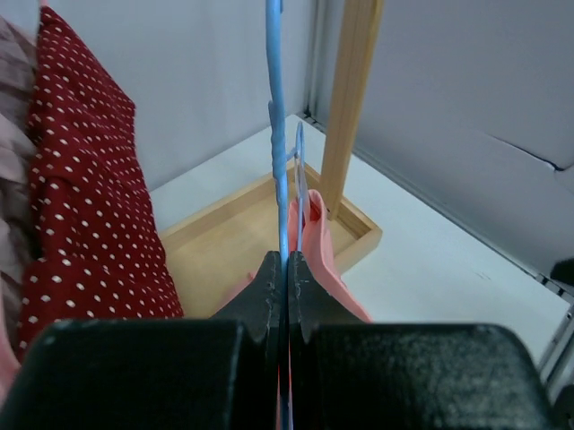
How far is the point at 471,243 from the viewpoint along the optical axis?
0.680m

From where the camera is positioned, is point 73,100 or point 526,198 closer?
point 73,100

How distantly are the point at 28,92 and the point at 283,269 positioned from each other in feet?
1.181

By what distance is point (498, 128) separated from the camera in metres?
0.606

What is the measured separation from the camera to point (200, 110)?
27.66 inches

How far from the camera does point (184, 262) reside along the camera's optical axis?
24.47 inches

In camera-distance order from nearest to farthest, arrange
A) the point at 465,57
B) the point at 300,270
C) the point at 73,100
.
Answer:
the point at 300,270 < the point at 73,100 < the point at 465,57

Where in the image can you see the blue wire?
[277, 160]

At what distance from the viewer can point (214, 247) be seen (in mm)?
645

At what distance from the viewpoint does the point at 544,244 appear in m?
0.657

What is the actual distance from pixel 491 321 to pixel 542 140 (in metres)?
0.308

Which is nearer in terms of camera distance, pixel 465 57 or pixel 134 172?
pixel 134 172

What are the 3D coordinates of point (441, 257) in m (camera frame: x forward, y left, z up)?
(0.657, -0.292, -0.077)

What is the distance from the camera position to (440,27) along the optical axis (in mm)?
588

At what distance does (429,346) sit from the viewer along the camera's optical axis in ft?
0.111

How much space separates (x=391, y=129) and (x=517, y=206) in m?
0.296

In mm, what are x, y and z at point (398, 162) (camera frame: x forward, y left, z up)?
(822, -263, 126)

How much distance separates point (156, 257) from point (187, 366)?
0.320m
